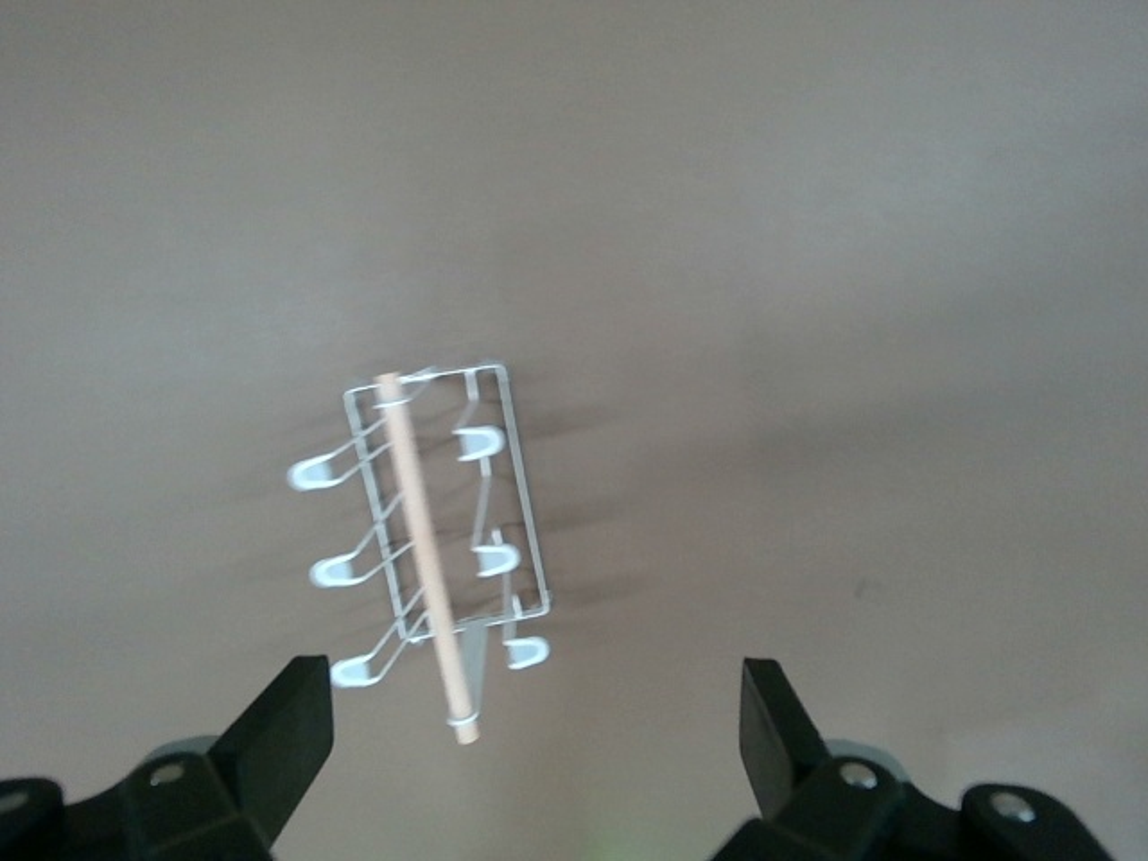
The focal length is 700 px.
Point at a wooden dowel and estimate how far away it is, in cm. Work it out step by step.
Location: (400, 434)
Edge pixels: (387, 376), (468, 743)
Size in the image = sqrt((468 - 387)^2 + (743 - 376)^2) = 376 px
True size: about 24.7 cm
Depth = focal length * true size / size in the image = 700 * 24.7 / 376 = 46.0 cm
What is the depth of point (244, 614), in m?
0.612
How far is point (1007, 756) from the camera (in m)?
0.705
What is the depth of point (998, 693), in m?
0.692
